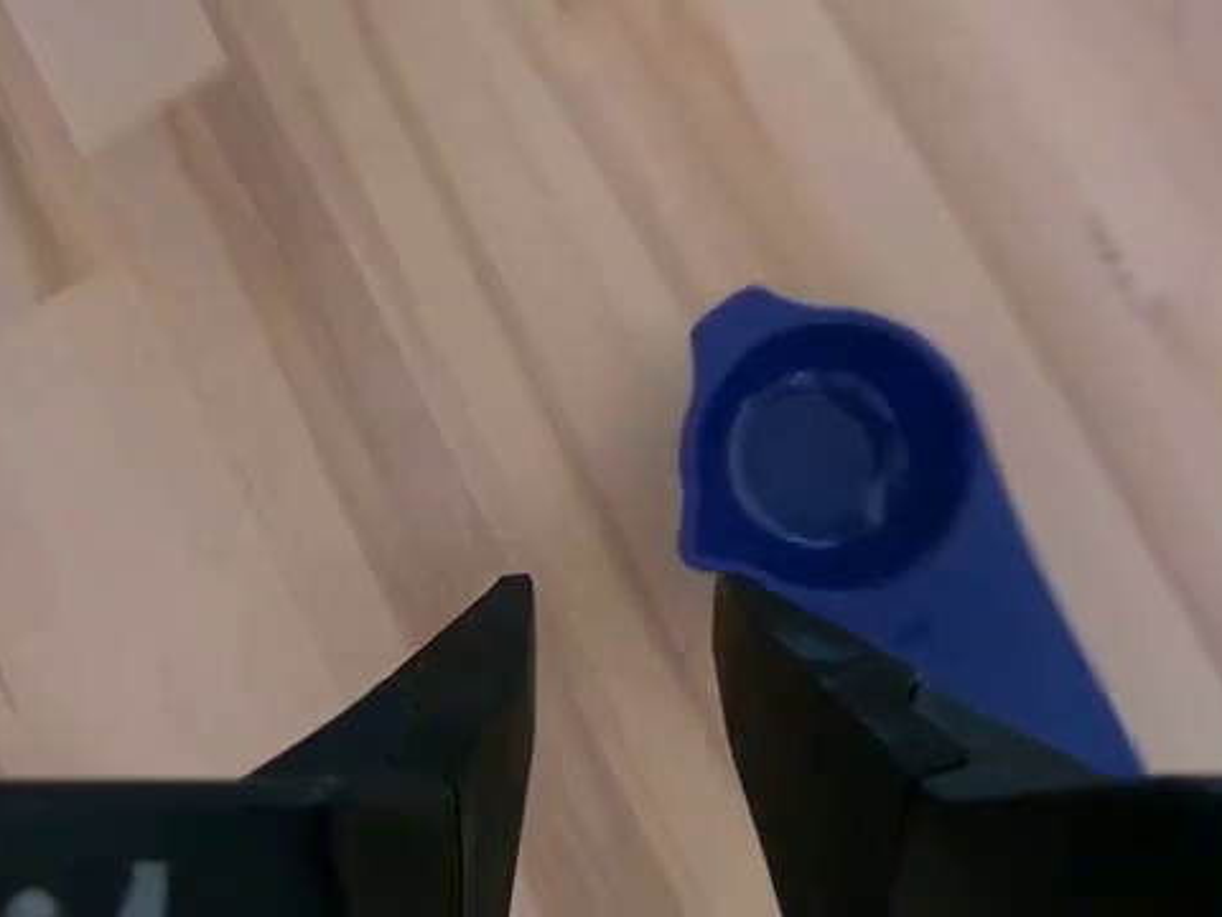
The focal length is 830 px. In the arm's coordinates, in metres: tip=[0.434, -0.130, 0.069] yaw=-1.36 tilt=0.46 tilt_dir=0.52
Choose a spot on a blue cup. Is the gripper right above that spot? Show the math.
Blue cup: pixel (843, 487)
Where the gripper would land: (653, 575)
Error right in the image ≈ 0.038 m
Error up in the image ≈ 0.019 m
Image right, in the arm's axes = (cos(yaw), sin(yaw)) = (cos(-1.36), sin(-1.36)) = (0.209, -0.978)
Image up, in the arm's axes = (-sin(yaw), cos(yaw)) = (0.978, 0.209)
Move = error right · image right + error up · image up = 0.038 · (0.209, -0.978) + 0.019 · (0.978, 0.209) = (0.027, -0.033) m
Goal = tip + move = (0.434, -0.130) + (0.027, -0.033) = (0.461, -0.163) m
Length of the move = √(0.027² + (-0.033)²) = 0.043 m
Lined up (within 0.02 m)? 0.043 ≥ 0.02, so no
